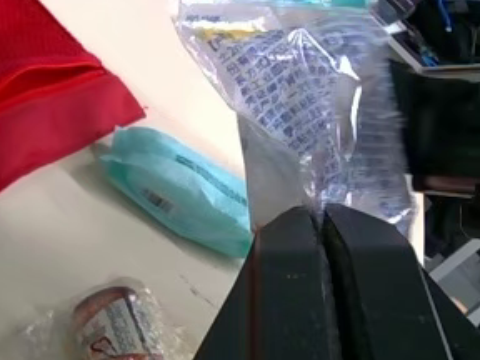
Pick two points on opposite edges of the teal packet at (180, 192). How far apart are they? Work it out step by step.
Actual span ≈ 4.1 cm
Opposite edges: (161, 224), (202, 157)
Span in the image = √((202 − 161)² + (224 − 157)²) = 79 px
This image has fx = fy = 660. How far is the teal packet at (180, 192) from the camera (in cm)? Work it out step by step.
Depth = focal length × actual span / span in the image = 660 × 4.1 / 79 = 34.3 cm
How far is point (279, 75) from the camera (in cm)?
11.7
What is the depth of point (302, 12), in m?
0.126
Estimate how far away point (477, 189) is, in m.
0.154
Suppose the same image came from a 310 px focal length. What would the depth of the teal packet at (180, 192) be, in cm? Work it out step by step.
Depth = focal length × actual span / span in the image = 310 × 4.1 / 79 = 16.1 cm
